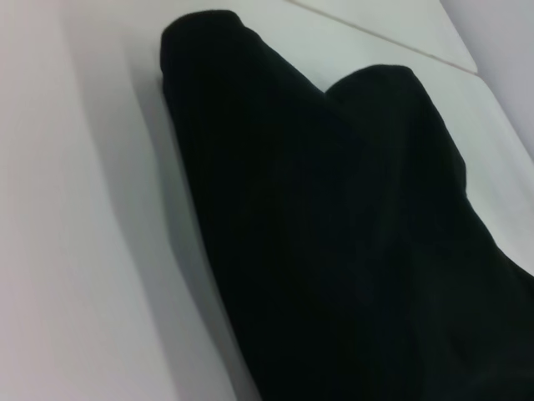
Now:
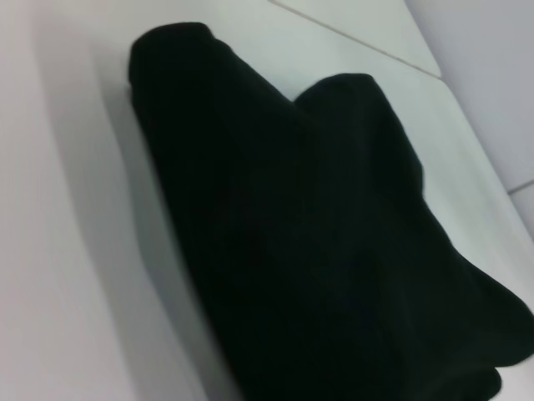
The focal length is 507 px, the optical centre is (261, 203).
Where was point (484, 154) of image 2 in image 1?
[526, 152]
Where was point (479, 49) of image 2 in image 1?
[517, 42]
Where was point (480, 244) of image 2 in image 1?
[525, 248]
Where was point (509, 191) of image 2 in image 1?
out of view
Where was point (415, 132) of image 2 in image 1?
[451, 131]
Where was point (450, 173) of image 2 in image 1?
[490, 173]
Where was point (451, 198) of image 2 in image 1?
[493, 200]
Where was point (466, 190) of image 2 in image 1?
[508, 191]
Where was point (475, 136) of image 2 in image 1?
[515, 133]
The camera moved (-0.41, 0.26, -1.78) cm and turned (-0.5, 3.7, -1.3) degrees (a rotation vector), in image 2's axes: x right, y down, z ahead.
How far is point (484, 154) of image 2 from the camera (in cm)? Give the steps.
Same point in image 1: (526, 152)
Lens distortion: small
With the camera's turn undone = (526, 152) rotated by (0.5, -3.7, 1.3) degrees = (487, 155)
Parallax in x = 487 - 484 = 3 px, too small to triangulate
Depth ≈ 76.1 cm
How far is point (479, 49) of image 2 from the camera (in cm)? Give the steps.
Same point in image 1: (517, 42)
Lens distortion: small
With the camera's turn undone = (517, 42) rotated by (0.5, -3.7, 1.3) degrees = (481, 47)
Parallax in x = 481 - 479 = 2 px, too small to triangulate
Depth ≈ 77.9 cm
